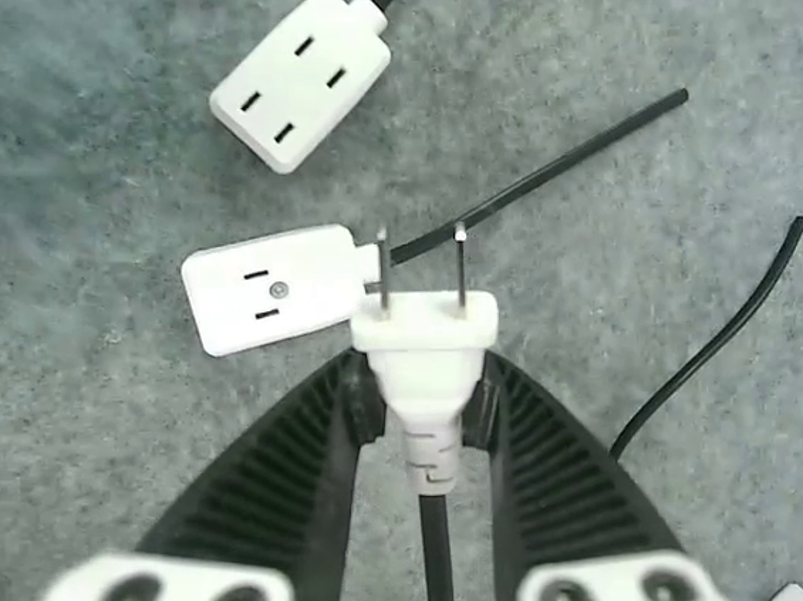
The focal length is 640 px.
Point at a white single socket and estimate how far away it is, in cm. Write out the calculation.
Pixel: (265, 296)
Opposite edges: (273, 235), (299, 336)
Size in pixels = sqrt((299 - 273)^2 + (336 - 235)^2) = 104 px
Actual size: about 3.1 cm
Distance from the camera = focal length * actual size / size in pixels = 640 * 3.1 / 104 = 19.1 cm
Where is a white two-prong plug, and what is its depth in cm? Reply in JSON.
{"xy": [425, 338], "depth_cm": 11.3}
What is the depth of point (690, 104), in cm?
22.8
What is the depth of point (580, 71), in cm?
21.6
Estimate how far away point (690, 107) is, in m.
0.228
